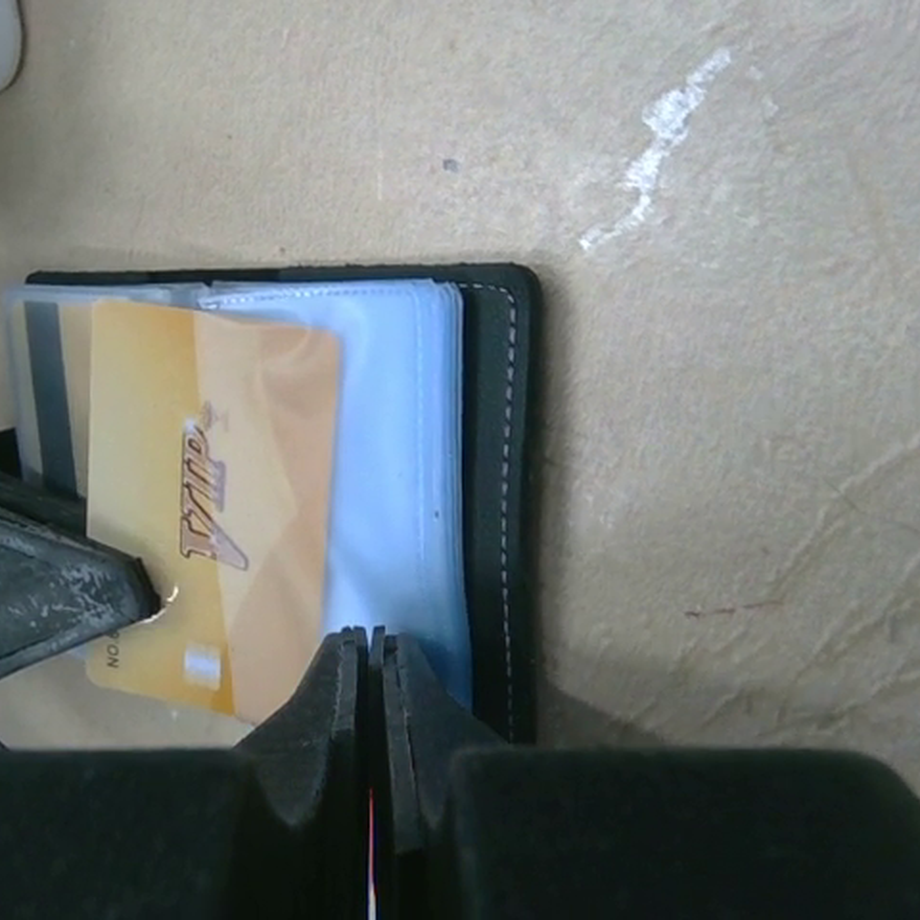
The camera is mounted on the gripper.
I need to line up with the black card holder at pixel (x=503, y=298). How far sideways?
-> 2.0cm right
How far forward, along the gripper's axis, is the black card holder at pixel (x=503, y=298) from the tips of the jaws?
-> 2.2cm
